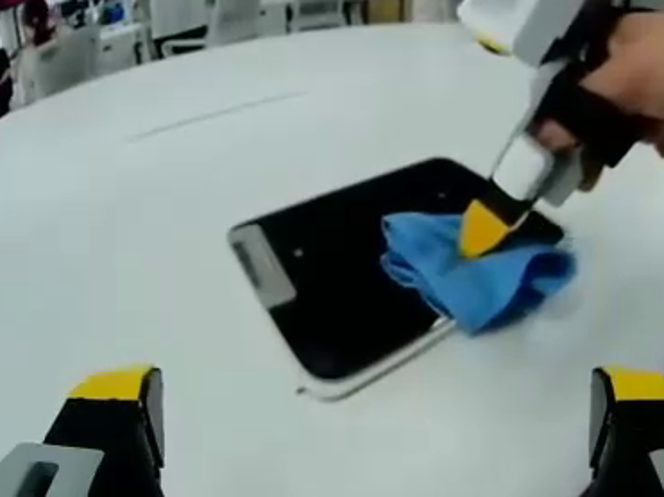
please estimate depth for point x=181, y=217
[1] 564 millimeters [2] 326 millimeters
2
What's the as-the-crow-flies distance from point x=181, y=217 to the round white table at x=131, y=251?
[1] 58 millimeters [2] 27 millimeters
1
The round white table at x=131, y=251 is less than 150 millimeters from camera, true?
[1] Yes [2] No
2
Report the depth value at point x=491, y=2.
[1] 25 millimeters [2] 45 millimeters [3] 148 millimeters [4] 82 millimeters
3
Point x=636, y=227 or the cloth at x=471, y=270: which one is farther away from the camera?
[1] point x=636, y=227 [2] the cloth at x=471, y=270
1
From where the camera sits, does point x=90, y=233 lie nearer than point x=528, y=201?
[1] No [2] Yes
1
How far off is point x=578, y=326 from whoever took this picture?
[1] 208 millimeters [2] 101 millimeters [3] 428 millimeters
1
